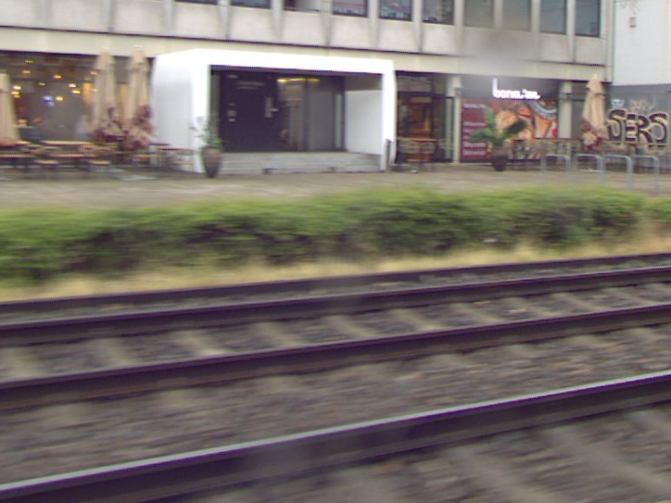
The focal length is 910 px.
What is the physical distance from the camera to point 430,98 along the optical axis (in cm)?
3306

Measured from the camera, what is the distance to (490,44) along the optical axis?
33.7 metres

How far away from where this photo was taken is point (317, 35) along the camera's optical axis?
98.0ft

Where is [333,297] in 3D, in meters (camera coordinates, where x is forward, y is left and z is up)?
(8.18, 0.02, -0.38)

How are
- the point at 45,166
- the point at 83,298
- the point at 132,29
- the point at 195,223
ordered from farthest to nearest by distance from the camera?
the point at 132,29 → the point at 45,166 → the point at 195,223 → the point at 83,298

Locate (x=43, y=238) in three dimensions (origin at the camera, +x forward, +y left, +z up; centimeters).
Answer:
(801, 257, 12)

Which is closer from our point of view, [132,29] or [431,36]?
[132,29]

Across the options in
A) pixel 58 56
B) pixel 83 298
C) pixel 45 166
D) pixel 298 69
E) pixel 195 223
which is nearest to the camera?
pixel 83 298

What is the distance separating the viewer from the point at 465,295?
887 centimetres

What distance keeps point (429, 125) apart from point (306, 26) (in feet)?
20.9

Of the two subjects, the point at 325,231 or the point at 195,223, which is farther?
the point at 325,231

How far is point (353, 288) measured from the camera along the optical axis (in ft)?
29.6

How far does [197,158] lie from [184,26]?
16.7 feet

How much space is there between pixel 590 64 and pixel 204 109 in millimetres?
18815

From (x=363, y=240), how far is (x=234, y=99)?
18058mm

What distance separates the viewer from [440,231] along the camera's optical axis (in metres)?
10.2

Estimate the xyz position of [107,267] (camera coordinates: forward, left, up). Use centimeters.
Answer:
(858, 213, -14)

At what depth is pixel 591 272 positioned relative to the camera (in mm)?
9687

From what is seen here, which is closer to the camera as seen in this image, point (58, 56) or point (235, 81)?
point (235, 81)

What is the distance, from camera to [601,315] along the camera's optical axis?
24.9ft

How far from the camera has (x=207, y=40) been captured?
2797cm

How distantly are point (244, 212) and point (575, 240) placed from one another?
172 inches

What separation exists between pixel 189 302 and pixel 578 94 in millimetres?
32830
